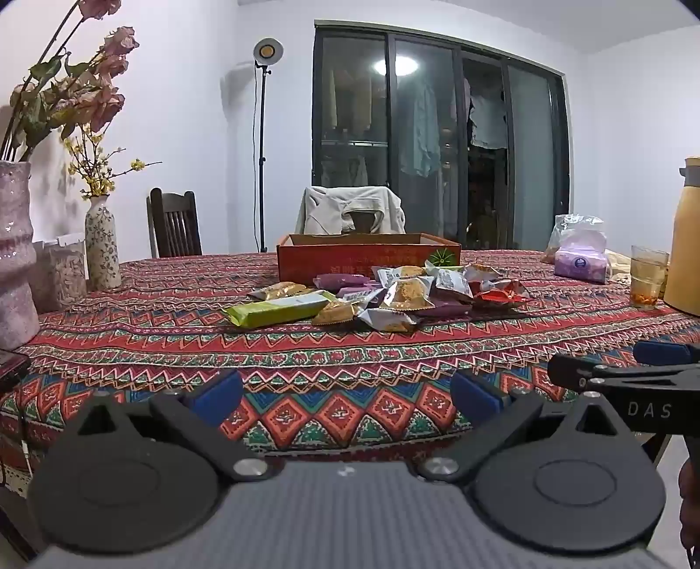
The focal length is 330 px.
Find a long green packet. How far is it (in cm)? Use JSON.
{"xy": [253, 314], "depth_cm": 35.2}
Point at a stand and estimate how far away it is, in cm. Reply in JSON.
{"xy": [261, 160], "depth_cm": 180.0}
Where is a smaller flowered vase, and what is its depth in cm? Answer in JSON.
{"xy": [100, 233], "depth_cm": 49.4}
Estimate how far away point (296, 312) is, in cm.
38.4
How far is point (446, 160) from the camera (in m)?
2.570
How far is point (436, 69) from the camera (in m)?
2.098
